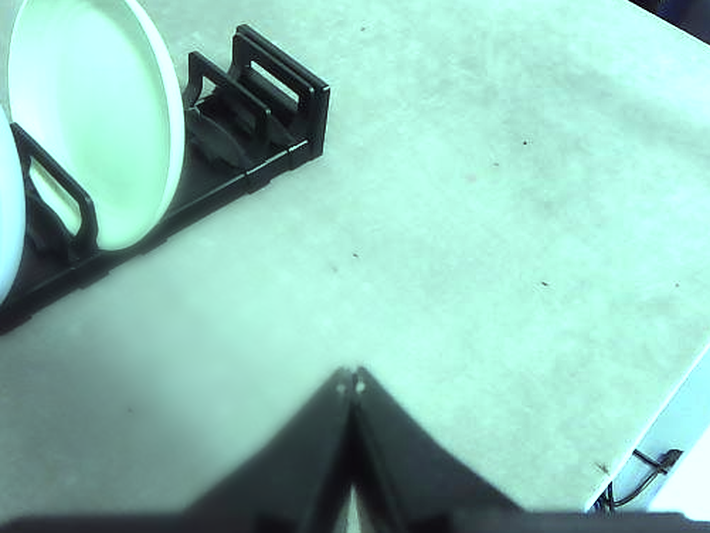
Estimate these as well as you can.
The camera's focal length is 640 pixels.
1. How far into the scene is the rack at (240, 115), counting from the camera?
That's 59.8 centimeters.
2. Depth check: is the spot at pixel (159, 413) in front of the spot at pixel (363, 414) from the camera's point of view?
nope
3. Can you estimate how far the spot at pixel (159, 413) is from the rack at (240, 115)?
~29.0 centimeters
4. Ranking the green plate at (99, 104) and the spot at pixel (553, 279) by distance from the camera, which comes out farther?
That would be the spot at pixel (553, 279).
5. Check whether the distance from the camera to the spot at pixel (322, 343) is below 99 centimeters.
yep
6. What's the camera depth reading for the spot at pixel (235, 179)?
55.4 centimeters or so.
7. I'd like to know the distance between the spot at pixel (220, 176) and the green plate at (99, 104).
It's about 11.9 centimeters.
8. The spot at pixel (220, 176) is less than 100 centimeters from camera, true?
yep
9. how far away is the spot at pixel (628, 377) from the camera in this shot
The depth is 51.0 centimeters.
